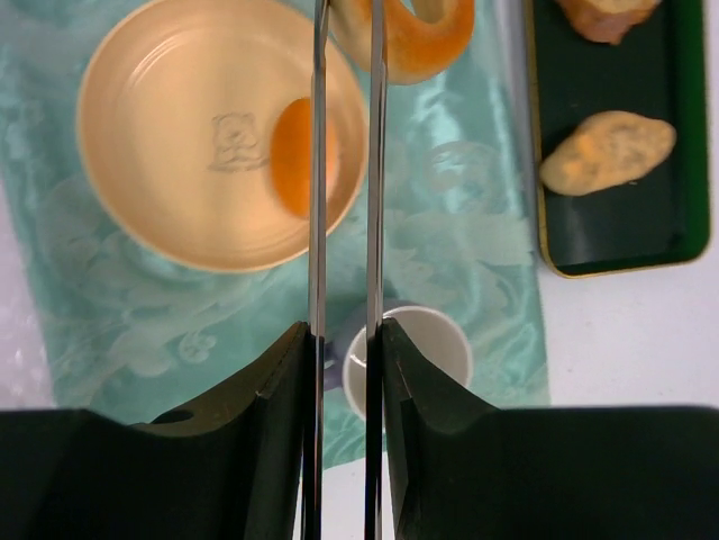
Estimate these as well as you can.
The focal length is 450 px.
From the viewpoint of this photo, pixel 475,104 is 37 centimeters away.
Between pixel 479,183 and pixel 121,226, the lens is nearest to pixel 121,226.
Pixel 511,113 lies at a distance from pixel 269,270 of about 24 centimeters.
Pixel 511,113 sits 38 centimeters from the camera.
